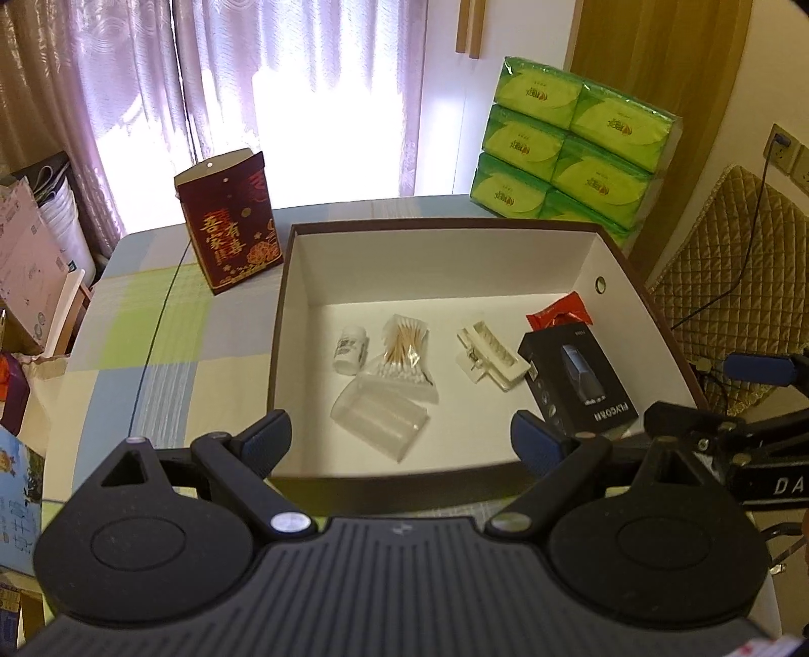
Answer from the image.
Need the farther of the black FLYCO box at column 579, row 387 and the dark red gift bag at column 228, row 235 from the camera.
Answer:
the dark red gift bag
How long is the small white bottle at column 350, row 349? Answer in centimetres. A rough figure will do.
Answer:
5 centimetres
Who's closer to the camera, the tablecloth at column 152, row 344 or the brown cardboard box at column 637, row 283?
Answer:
the brown cardboard box
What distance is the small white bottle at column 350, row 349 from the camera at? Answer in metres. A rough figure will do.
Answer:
0.37 metres
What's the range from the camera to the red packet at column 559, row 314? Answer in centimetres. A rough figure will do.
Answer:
40 centimetres
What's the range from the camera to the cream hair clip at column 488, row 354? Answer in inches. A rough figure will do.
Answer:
15 inches
